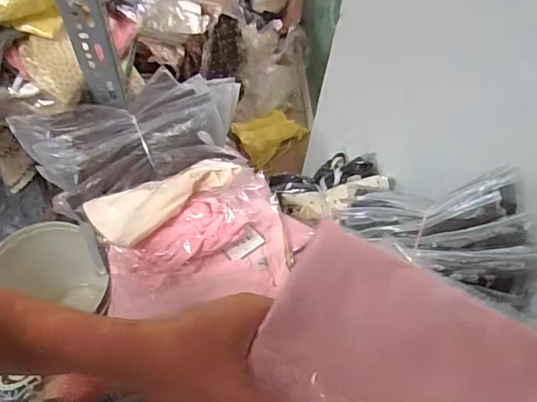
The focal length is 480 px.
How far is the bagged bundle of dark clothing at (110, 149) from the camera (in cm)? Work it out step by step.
Edges: (24, 151), (239, 85)
Real size ≈ 38.3 cm
Size in the image = √((239 − 24)² + (151 − 85)²) = 225 px
Distance = focal length × real size / size in the image = 480 × 38.3 / 225 = 81.7 cm
